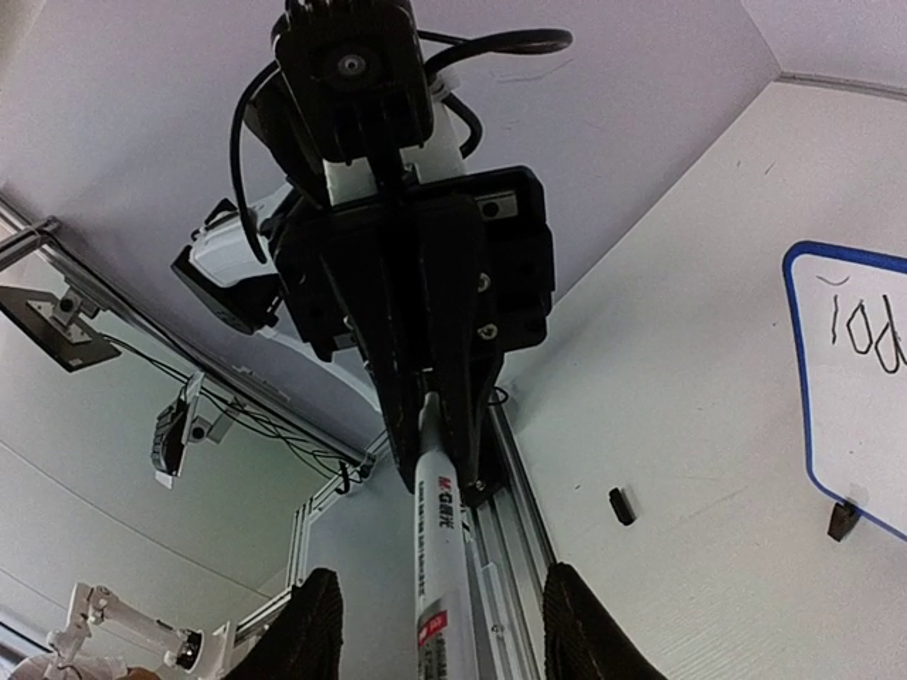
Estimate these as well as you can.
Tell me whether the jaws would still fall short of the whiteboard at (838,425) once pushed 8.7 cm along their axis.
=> yes
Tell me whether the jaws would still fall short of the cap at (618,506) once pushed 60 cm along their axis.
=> no
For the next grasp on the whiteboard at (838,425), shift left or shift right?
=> right
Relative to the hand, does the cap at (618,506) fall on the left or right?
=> right
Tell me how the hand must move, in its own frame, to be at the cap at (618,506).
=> 17.5 cm to the right, 25.8 cm down, 26.6 cm forward
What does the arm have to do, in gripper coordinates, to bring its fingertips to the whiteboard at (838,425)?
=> 24.8 cm to the right, 6.3 cm down, 12.5 cm forward
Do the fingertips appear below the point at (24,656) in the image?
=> no
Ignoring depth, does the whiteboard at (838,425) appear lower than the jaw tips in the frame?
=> no
